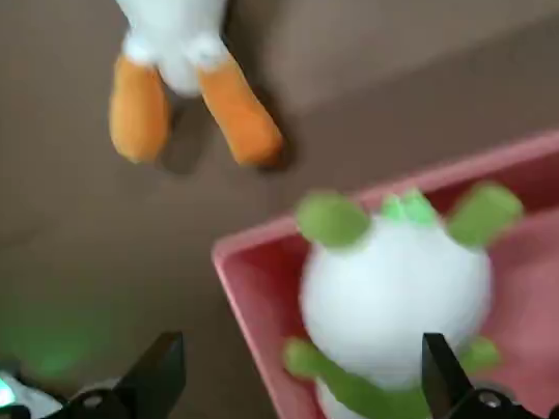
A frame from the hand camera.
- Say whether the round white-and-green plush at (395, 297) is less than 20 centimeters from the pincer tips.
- Yes.
